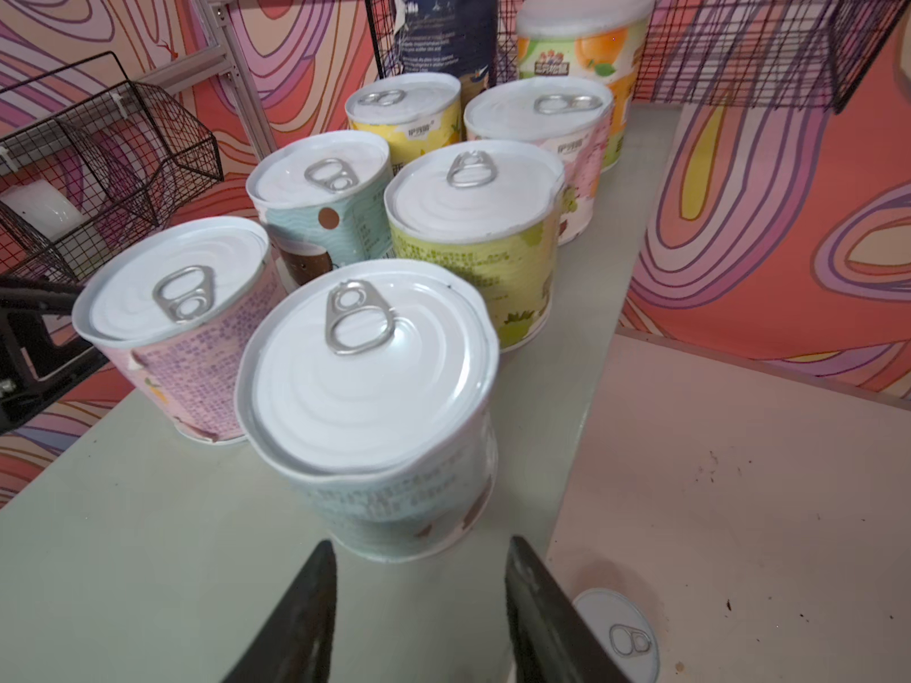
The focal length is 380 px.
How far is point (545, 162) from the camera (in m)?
0.164
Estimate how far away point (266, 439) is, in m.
0.100
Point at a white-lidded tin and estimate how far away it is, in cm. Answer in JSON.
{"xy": [369, 361], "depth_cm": 11.0}
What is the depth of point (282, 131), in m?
0.761
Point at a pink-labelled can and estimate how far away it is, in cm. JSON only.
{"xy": [172, 309], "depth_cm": 13.9}
